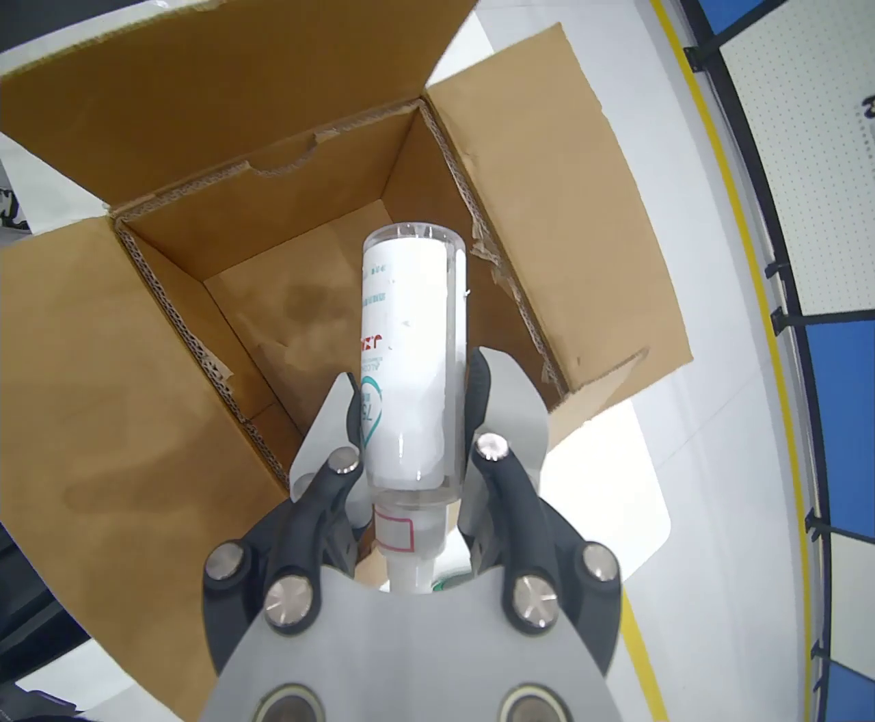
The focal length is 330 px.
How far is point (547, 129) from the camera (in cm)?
26.4
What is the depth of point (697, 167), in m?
1.537
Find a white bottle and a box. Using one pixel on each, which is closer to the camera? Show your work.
White bottle: pixel (414, 292), depth ≈ 10.3 cm
Box: pixel (178, 337), depth ≈ 19.1 cm
Comparison: 10.3 < 19.1
Closer: white bottle
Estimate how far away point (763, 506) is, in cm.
172.2
